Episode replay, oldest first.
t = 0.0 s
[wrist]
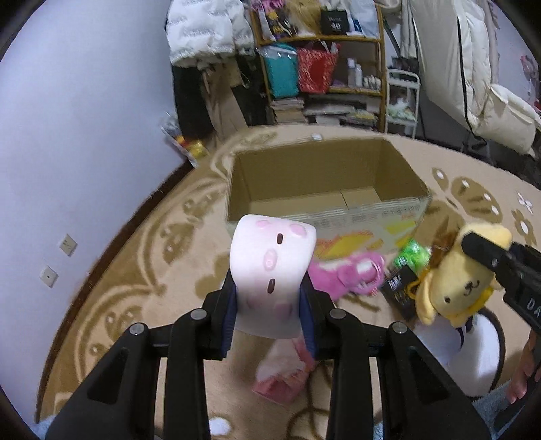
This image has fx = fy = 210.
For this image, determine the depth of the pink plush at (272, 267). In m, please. 0.106 metres.
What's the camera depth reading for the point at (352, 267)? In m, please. 0.211 metres.
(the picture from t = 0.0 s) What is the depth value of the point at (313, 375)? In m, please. 0.184 metres.
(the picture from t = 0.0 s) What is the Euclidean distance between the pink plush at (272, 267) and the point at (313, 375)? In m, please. 0.178 metres.
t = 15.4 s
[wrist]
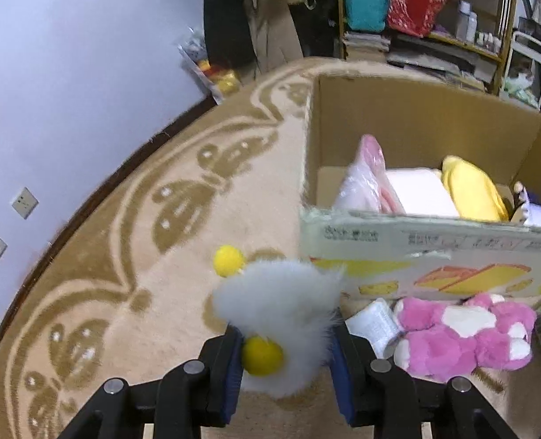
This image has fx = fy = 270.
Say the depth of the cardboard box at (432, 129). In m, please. 0.211 metres.
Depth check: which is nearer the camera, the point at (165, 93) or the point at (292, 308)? The point at (292, 308).
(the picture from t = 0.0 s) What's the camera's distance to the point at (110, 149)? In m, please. 0.826 metres.
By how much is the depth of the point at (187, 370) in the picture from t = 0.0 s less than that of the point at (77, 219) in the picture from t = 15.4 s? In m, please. 0.848 metres.
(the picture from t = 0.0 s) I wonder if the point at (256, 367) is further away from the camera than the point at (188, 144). No.
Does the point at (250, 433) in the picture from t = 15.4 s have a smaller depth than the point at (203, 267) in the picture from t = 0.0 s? Yes.
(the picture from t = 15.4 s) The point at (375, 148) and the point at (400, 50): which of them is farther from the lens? The point at (400, 50).
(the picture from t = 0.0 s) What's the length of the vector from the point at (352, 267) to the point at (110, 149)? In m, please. 1.190 metres.
